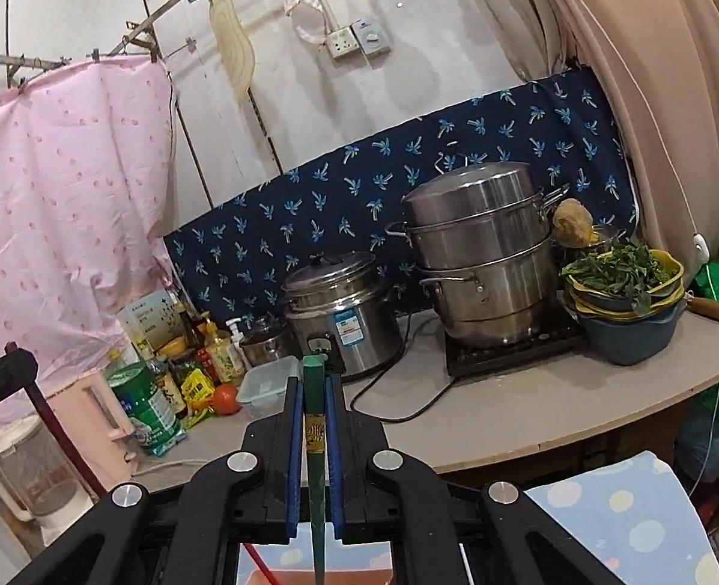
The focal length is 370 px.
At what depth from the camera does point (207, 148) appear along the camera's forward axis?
1152 millimetres

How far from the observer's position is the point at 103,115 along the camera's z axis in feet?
2.819

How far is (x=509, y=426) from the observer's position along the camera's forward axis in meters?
0.530

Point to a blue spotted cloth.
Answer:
(631, 543)

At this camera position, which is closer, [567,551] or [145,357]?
[567,551]

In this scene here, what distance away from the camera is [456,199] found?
61.2cm

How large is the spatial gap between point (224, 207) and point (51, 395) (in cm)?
75.8

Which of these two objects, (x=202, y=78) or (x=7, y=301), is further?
(x=202, y=78)

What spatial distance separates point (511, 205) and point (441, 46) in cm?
69.9

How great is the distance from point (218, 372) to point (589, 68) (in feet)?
4.534

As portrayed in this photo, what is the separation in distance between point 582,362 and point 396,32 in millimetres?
1030

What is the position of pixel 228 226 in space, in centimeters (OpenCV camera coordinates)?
(-40.8, -21.0, 110.7)

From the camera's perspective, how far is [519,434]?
499mm

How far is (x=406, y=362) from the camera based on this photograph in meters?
0.864

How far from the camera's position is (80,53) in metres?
0.888

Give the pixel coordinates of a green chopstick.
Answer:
(316, 495)

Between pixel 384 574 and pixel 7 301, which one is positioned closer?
pixel 384 574

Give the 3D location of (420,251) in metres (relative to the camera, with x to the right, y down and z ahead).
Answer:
(0.121, -0.080, 0.724)

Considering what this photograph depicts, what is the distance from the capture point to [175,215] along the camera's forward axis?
123.3cm
